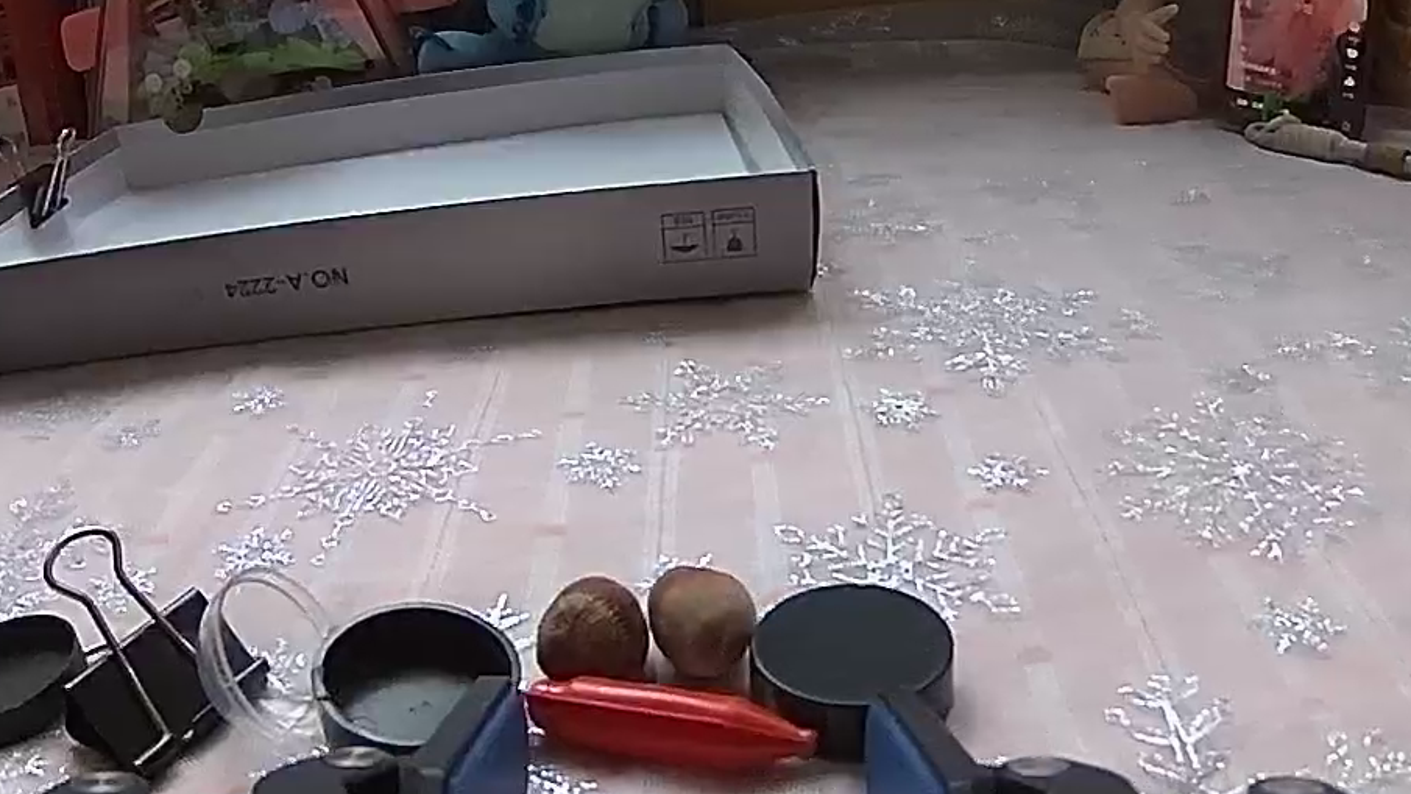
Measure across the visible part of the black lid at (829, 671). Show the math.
Actual size ≈ 3.2 cm
Opposite edges: (750, 671), (951, 671)
Size in pixels = 951 - 750 = 201 px
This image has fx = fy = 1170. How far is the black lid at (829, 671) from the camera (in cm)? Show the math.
Depth = focal length * actual size / size in pixels = 1170 * 3.2 / 201 = 18.6 cm
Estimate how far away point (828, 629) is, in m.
0.189
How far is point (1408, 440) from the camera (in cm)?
24.1
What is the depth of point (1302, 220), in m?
0.372
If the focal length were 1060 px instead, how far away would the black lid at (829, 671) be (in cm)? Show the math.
Depth = focal length * actual size / size in pixels = 1060 * 3.2 / 201 = 16.9 cm
